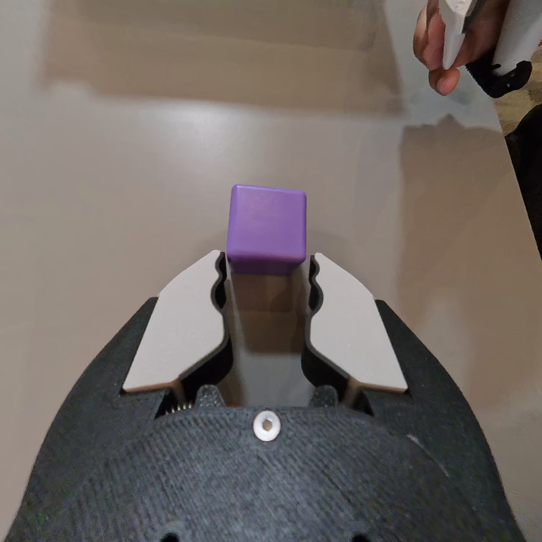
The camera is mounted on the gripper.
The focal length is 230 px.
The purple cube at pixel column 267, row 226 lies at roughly 12 centimeters from the camera.
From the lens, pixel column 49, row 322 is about 13 centimeters away.
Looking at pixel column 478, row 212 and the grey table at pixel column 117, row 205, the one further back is pixel column 478, row 212.
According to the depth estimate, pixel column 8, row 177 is 15 centimeters from the camera.
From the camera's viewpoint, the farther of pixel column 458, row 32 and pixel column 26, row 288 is pixel column 26, row 288.
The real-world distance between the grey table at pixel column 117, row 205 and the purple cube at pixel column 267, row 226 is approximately 11 centimeters.
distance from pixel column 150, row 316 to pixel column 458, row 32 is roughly 17 centimeters
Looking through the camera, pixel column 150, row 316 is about 8 centimeters away.
